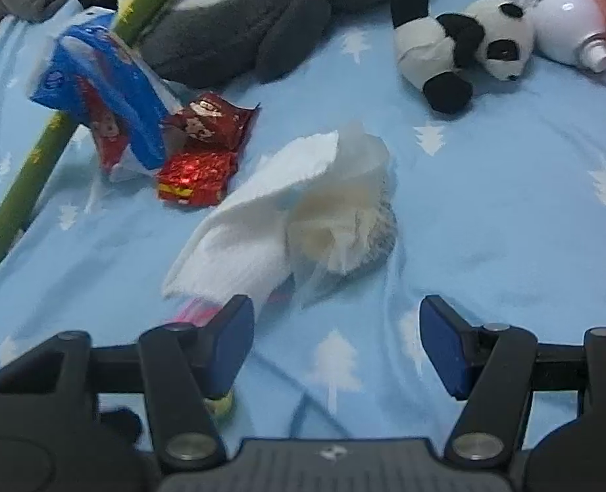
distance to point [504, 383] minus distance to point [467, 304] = -17.6 cm.
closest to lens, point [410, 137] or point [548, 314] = Point [548, 314].
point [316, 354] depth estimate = 26.0 cm.
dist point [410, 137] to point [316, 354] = 16.5 cm.
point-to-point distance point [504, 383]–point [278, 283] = 20.9 cm.
